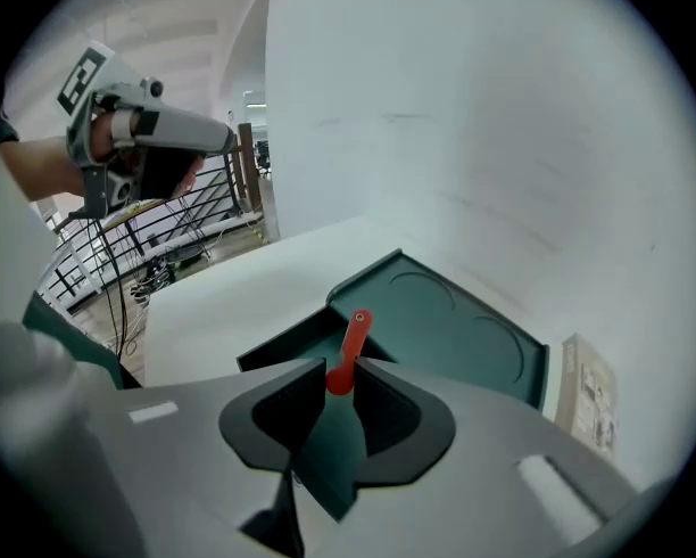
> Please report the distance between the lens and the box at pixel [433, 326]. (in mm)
165 mm
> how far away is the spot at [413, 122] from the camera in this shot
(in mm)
288 mm
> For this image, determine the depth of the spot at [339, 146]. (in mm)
482 mm
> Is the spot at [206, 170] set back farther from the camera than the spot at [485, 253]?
yes
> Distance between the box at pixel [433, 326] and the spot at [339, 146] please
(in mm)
592 mm
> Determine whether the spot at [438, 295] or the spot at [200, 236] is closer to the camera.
the spot at [438, 295]
